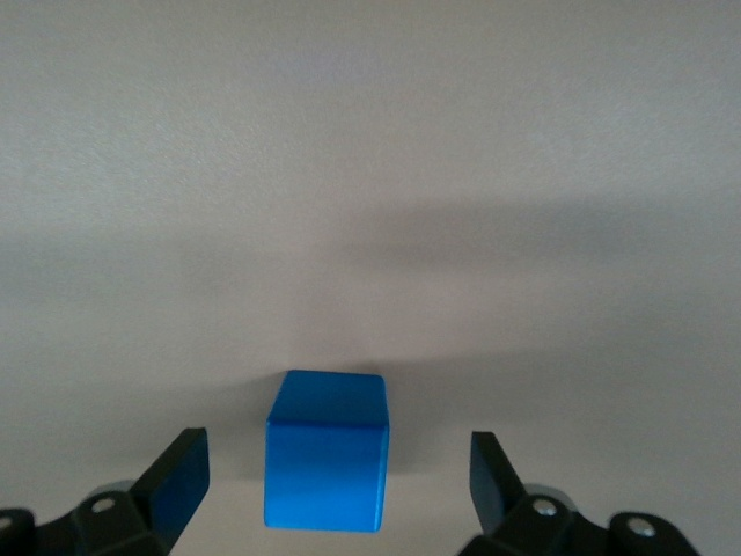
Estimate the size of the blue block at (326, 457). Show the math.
True size: about 6.5 cm
Edges: (323, 530), (330, 373)
Size in the image = sqrt((330 - 323)^2 + (530 - 373)^2) = 157 px
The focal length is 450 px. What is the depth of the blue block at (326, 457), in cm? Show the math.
Distance = focal length * true size / size in the image = 450 * 6.5 / 157 = 18.6 cm
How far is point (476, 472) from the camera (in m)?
0.140
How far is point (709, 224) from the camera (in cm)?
21.0
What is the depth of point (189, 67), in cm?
18.9
